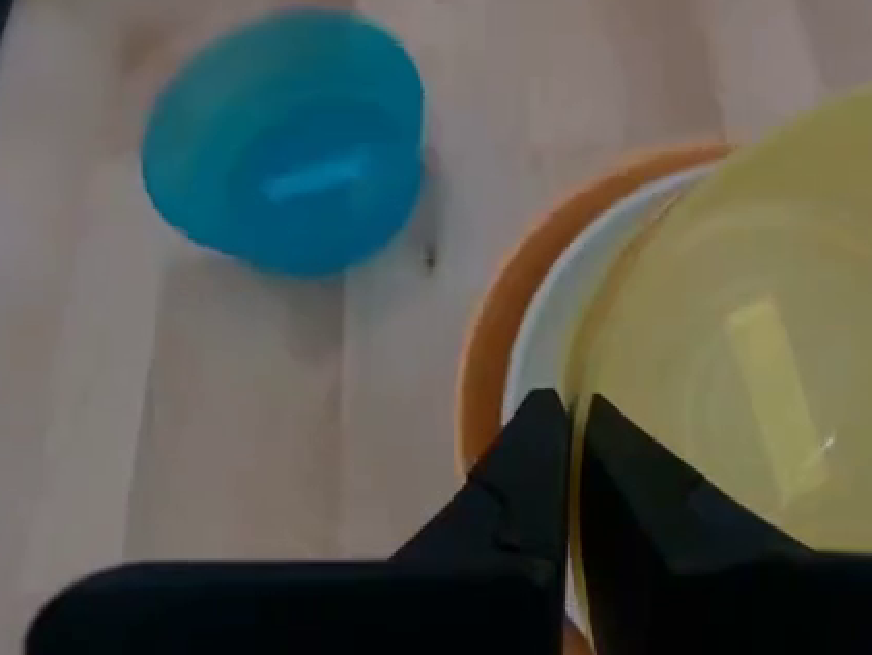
In this shot, the vertical image direction of the blue bowl @ (284, 135) with respect to the orange bowl @ (491, 332) is up.
Relative to the orange bowl @ (491, 332), the blue bowl @ (284, 135) is on the left in the image.
the depth move for the orange bowl @ (491, 332) to reach the blue bowl @ (284, 135), relative to the camera, is farther
